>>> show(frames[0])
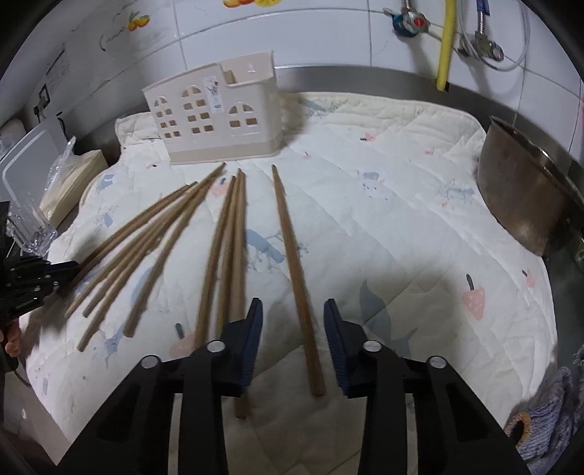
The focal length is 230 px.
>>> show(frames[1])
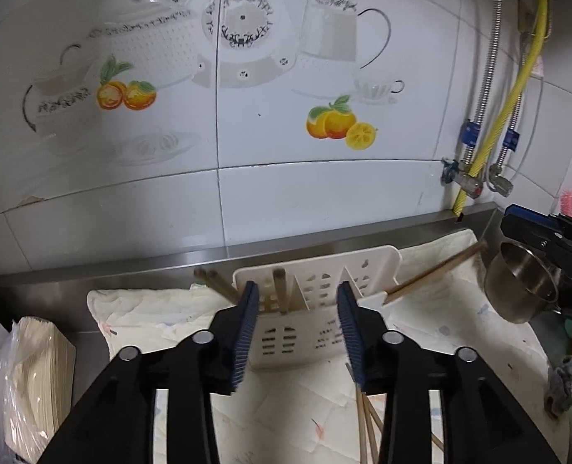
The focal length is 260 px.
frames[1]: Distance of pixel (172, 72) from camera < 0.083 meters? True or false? False
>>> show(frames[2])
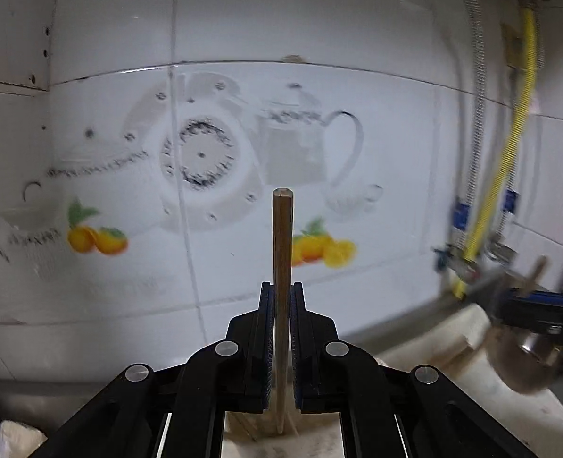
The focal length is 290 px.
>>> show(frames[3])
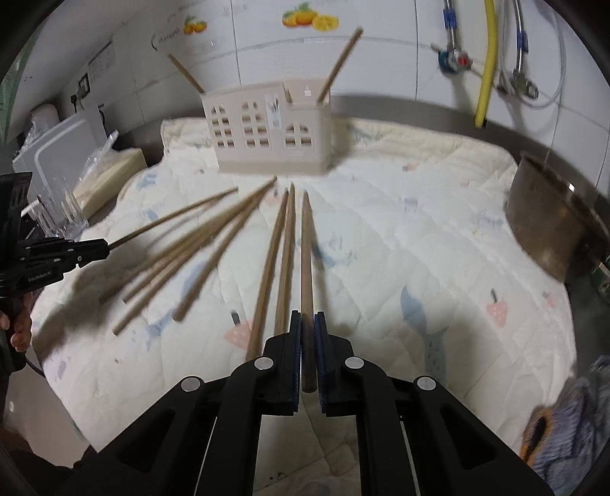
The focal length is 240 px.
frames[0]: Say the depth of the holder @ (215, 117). 0.240 meters
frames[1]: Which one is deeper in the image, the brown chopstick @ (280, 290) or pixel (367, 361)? The brown chopstick @ (280, 290)
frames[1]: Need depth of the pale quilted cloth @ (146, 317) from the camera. 0.295 meters
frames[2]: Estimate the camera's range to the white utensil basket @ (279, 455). 0.248 meters
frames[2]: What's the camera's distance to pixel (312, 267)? 0.343 meters
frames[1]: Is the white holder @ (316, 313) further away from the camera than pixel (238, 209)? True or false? False
